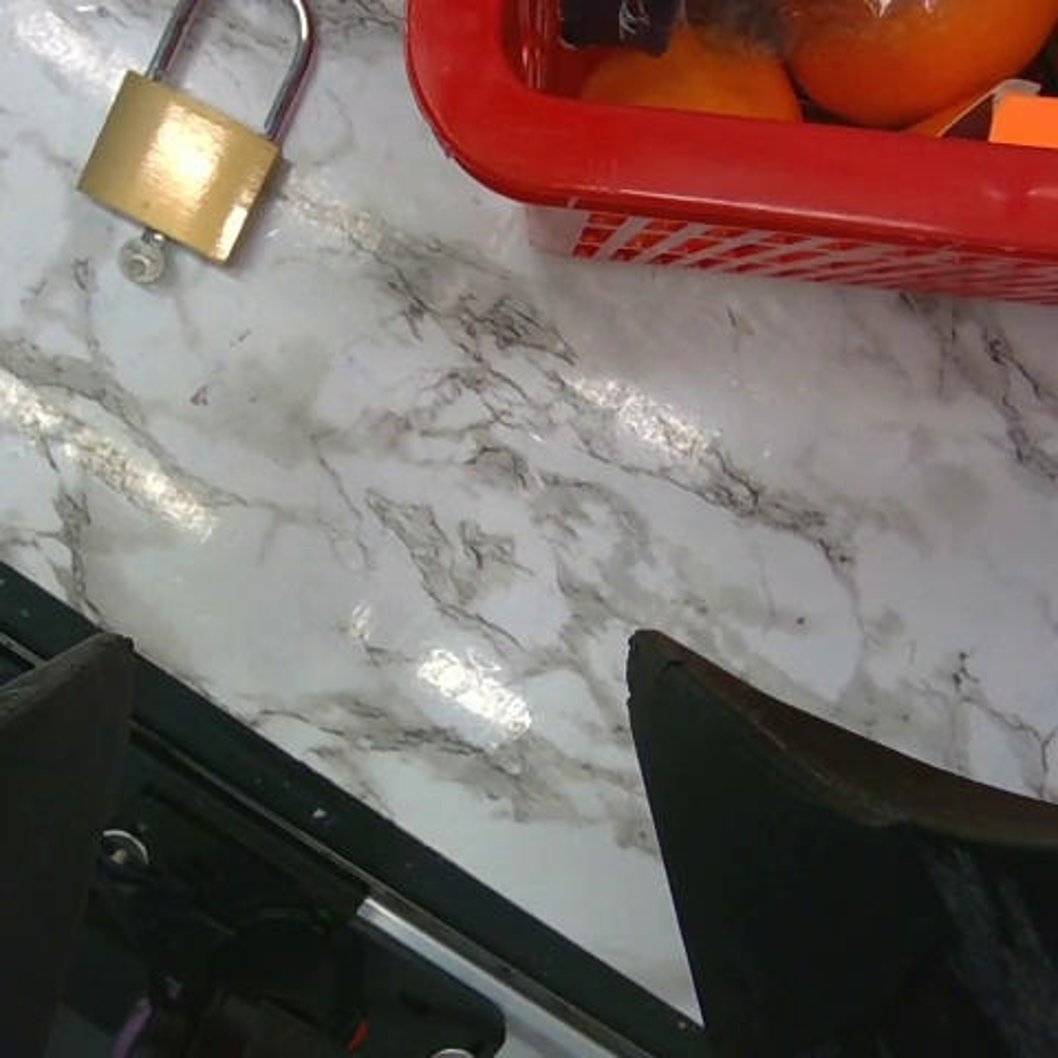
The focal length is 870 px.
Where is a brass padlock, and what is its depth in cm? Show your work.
Location: (190, 159)
Edges: (115, 95), (277, 165)
Apparent size = √((277 − 115)² + (165 − 95)²) = 176 px
Real size ≈ 6.9 cm
Depth = focal length × real size ÷ apparent size = 870 × 6.9 ÷ 176 = 34.1 cm
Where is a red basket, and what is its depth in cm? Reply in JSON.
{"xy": [759, 177], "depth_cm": 11.7}
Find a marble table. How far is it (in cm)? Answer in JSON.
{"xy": [583, 508], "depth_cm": 35.9}
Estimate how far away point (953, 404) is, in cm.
34.6
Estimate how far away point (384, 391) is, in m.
0.356
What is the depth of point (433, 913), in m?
0.392
